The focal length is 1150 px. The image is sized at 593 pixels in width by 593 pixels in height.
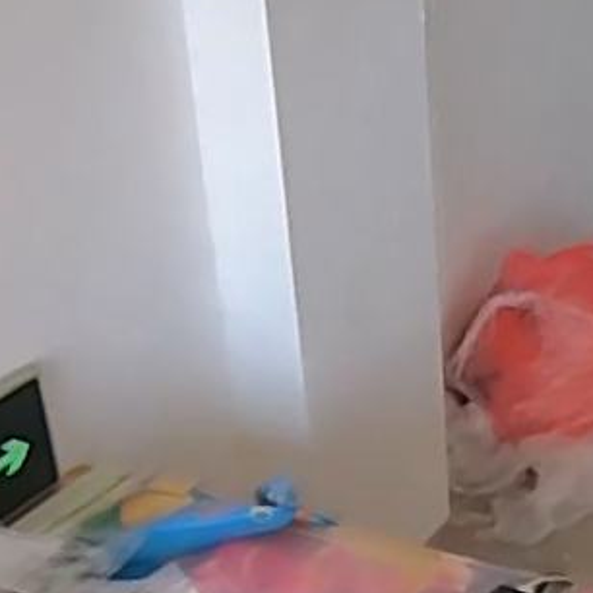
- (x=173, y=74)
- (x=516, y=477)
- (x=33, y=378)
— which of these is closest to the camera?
(x=33, y=378)

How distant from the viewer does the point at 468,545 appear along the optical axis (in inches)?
81.30

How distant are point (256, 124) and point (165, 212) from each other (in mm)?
163

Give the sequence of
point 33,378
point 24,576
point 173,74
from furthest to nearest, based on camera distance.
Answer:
point 173,74 → point 33,378 → point 24,576

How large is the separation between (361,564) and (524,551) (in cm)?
93.5

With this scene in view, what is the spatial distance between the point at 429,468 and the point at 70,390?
2.664 feet

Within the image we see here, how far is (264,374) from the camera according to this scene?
1.590 metres

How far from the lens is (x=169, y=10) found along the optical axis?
1.414 metres

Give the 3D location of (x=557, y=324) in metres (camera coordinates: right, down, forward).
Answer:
(0.483, 0.052, 2.107)

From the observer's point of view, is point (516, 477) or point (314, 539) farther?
point (516, 477)

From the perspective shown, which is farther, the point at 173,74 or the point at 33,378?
the point at 173,74

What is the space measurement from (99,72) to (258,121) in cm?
22.0

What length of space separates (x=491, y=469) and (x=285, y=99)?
96.1cm

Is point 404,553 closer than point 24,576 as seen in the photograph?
No

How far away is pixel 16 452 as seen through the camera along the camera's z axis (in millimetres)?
1290

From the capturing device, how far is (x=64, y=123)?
1.328m

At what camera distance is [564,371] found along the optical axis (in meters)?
2.115

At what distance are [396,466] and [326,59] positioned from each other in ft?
2.376

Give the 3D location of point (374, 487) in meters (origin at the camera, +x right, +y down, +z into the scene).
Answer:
(0.132, 0.320, 1.916)

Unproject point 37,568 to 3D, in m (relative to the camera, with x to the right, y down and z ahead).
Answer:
(-0.235, 0.249, 1.056)

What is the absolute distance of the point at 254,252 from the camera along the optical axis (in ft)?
5.077

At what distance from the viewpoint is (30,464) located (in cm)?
131.7

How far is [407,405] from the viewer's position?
194.0 centimetres
